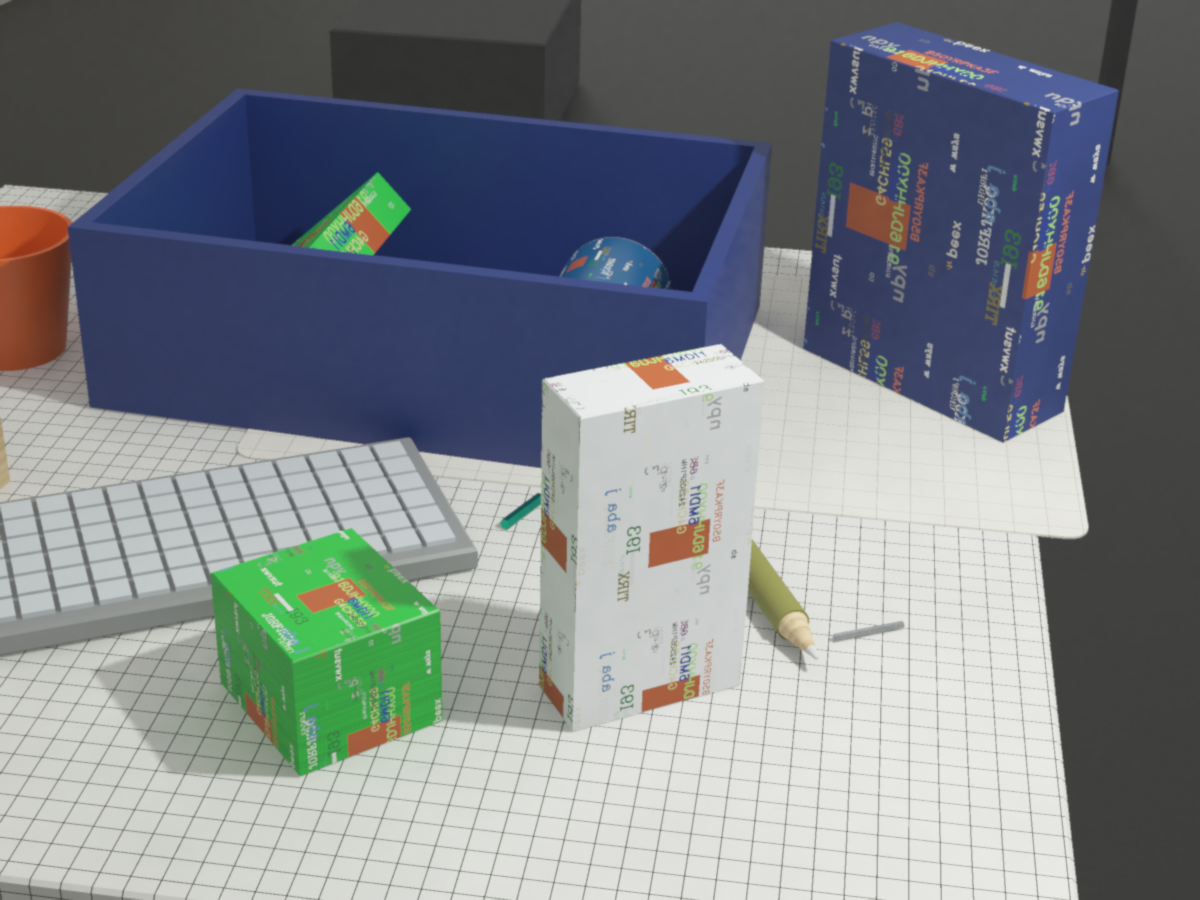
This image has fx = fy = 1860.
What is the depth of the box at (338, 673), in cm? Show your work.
Actual size ~ 10.5 cm
Edges: (298, 545), (363, 750)
Size in pixels = sqrt((363 - 298)**2 + (750 - 545)**2) = 215 px
Depth = focal length * actual size / size in pixels = 1860 * 10.5 / 215 = 90.8 cm
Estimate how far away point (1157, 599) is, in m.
2.378
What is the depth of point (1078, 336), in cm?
304.5
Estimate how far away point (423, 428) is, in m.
1.104
